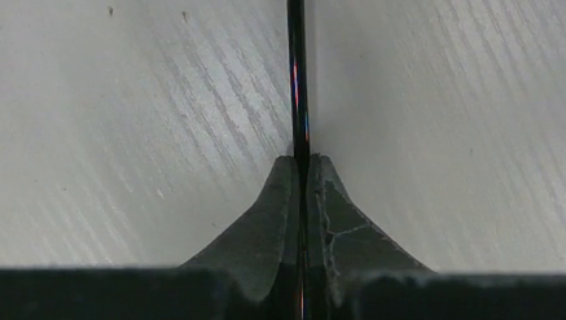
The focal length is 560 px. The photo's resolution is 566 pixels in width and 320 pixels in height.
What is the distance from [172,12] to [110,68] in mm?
24

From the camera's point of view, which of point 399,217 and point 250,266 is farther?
point 399,217

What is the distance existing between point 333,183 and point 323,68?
0.126 feet

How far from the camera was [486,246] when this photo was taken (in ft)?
0.502

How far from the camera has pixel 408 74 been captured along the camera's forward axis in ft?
0.467

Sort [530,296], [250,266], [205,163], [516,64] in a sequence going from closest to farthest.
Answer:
[530,296] → [250,266] → [516,64] → [205,163]

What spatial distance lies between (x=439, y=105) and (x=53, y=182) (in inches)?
4.41

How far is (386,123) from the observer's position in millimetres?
147

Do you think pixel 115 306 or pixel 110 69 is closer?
pixel 115 306

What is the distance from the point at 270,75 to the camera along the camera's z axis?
0.148 metres

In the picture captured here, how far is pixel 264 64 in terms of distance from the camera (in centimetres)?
14.7

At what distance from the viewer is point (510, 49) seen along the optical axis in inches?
5.37

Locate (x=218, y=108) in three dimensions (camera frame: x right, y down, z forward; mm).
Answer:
(-17, -14, 153)

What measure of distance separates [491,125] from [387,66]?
0.102ft

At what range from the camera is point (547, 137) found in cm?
14.2

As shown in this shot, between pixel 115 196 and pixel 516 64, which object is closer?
pixel 516 64

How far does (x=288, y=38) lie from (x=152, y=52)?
0.037 metres

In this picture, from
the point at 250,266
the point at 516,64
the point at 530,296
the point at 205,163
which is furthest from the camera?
the point at 205,163

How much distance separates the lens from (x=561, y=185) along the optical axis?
145mm

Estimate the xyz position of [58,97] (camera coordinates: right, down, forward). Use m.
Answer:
(-0.063, -0.018, 0.159)

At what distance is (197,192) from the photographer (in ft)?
0.530

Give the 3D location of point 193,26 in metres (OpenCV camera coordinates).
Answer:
(-0.024, -0.036, 0.147)

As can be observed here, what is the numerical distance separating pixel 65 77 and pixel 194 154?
0.138 ft
